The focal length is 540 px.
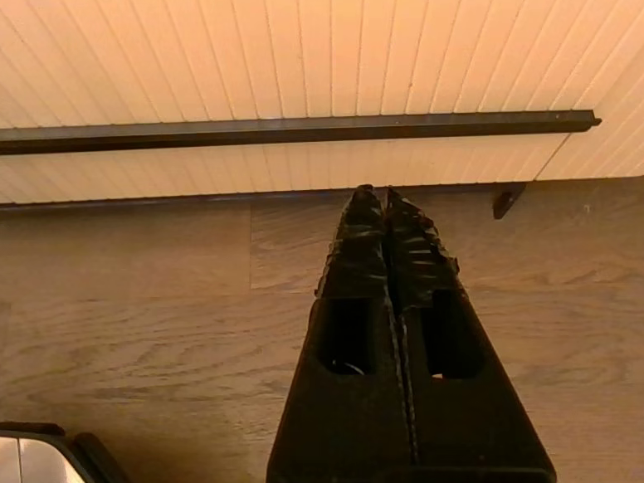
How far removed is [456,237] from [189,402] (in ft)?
1.313

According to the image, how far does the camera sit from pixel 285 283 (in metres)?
0.703

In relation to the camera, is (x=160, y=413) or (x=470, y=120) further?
(x=160, y=413)

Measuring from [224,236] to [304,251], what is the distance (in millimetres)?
111

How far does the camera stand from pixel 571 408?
24.95 inches

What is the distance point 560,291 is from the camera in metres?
0.681

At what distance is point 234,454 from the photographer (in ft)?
2.080

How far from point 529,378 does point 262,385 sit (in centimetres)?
32.7

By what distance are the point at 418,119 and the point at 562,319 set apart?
1.204 ft

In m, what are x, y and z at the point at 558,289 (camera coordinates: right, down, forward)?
(0.305, 0.061, 0.682)

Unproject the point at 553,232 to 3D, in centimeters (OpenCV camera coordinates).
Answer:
(30.9, -1.2, 70.7)

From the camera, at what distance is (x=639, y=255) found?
2.273 ft

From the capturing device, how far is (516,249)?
0.702 meters

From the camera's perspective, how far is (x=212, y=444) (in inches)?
25.19

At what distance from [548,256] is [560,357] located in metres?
0.130

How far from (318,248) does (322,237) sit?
1.7 centimetres

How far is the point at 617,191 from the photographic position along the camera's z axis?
0.722 metres

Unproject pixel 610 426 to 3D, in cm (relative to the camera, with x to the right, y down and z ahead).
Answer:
(34.2, 22.0, 62.4)

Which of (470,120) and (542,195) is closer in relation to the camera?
(470,120)

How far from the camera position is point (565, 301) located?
677 millimetres
